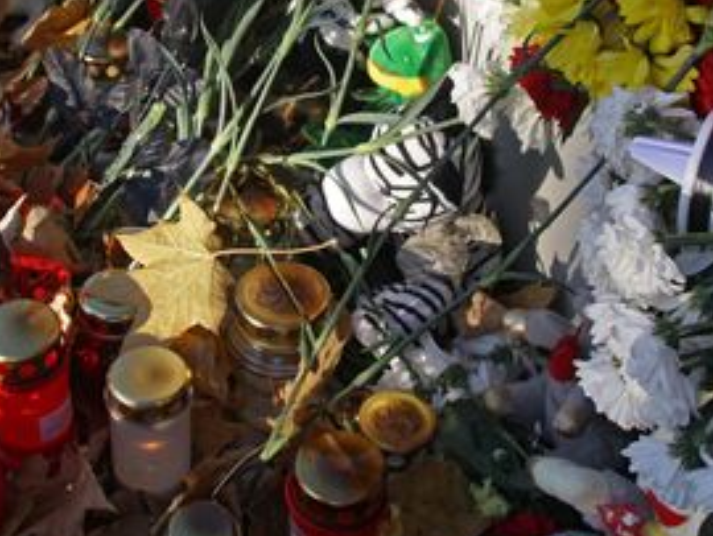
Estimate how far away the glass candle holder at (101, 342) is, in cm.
161.7
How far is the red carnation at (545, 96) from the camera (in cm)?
133.4
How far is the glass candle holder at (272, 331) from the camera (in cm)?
160.9
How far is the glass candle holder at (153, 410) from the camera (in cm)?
145.2
